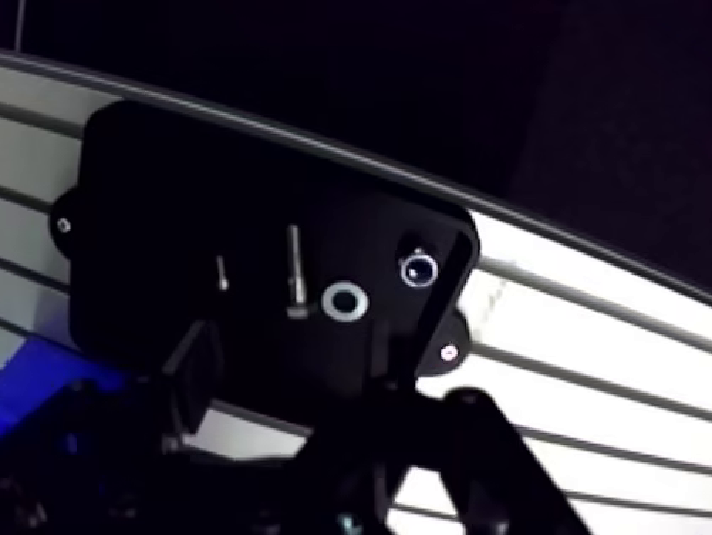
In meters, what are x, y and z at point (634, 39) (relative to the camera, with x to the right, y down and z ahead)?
(0.607, -0.512, 1.014)

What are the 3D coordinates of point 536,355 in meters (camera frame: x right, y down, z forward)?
(0.102, 0.050, 0.296)

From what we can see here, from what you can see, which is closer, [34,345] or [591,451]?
[34,345]

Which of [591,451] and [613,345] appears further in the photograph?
[591,451]

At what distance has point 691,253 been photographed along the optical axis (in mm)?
1244

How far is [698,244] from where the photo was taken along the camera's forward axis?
122.8 cm

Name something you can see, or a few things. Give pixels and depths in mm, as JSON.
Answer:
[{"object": "small screw", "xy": [222, 273], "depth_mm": 275}, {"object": "washer", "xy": [344, 300], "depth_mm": 282}, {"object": "nut", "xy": [415, 268], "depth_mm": 263}]

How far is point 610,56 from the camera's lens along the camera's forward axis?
1.042m

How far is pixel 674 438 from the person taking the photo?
1.061ft

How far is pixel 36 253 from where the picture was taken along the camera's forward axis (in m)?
0.289

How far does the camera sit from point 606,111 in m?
1.103

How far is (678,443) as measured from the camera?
1.066 ft

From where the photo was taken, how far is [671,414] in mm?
313

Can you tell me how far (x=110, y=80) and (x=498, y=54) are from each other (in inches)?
38.91

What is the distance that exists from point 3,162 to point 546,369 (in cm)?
34.1

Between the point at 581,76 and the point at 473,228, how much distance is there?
1.019 m

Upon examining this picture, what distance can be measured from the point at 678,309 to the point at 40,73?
1.250 feet

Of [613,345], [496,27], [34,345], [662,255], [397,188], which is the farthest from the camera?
[662,255]
